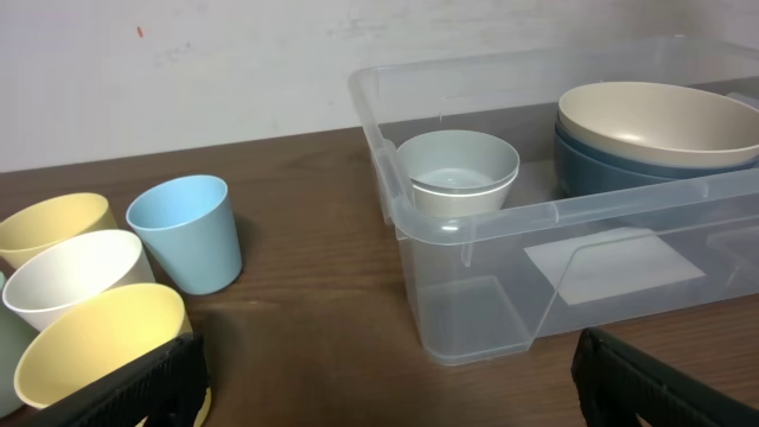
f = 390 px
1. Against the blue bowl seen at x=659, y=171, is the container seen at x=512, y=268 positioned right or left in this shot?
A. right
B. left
B.
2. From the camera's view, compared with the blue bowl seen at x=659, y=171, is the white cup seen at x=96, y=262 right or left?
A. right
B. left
B.
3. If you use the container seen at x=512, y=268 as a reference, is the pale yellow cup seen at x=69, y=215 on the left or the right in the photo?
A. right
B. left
B.
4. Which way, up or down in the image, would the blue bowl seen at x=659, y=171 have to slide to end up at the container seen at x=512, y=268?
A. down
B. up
A.
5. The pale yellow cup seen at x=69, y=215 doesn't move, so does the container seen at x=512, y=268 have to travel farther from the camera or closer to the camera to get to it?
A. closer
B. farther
B.
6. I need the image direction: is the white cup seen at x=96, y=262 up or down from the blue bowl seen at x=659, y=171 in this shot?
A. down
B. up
A.
